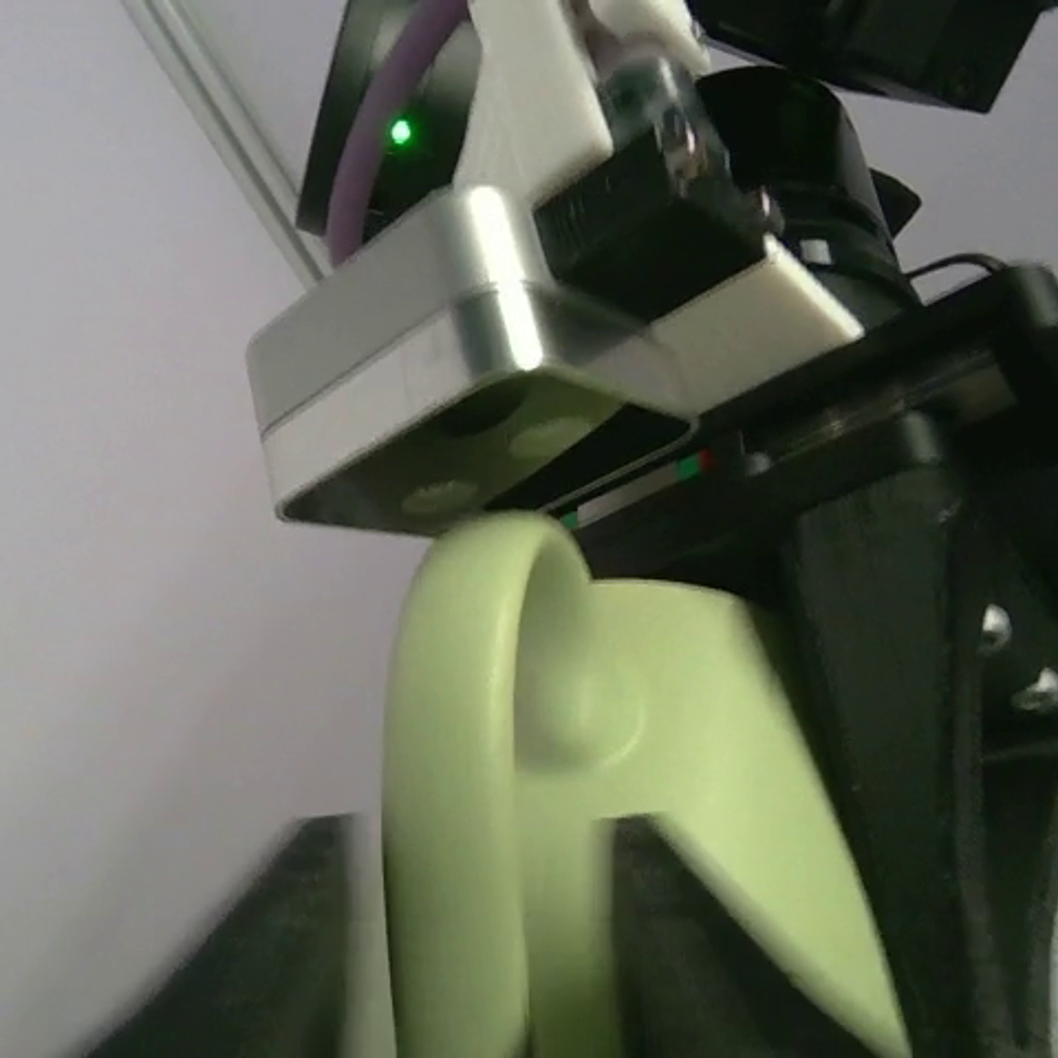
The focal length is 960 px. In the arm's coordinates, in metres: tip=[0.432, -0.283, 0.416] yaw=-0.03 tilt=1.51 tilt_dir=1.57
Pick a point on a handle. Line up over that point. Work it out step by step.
Handle: at (468, 728)
Spot straight below the gripper: (476, 871)
Error right in the image ≈ 0.008 m
Error up in the image ≈ 0.001 m
Image right, in the arm's axes = (cos(yaw), sin(yaw)) = (cos(-0.03), sin(-0.03)) = (1.000, -0.030)
Image up, in the arm's axes = (-sin(yaw), cos(yaw)) = (0.030, 1.000)
Move = error right * image right + error up * image up = 0.008 * (1.000, -0.030) + 0.001 * (0.030, 1.000) = (0.008, 0.001) m
Goal = tip + move = (0.432, -0.283) + (0.008, 0.001) = (0.440, -0.282) m
Distance to move = sqrt(0.008^2 + 0.001^2) = 0.008 m
Lined up before the move (within 0.02 m)? 0.008 < 0.02, so yes
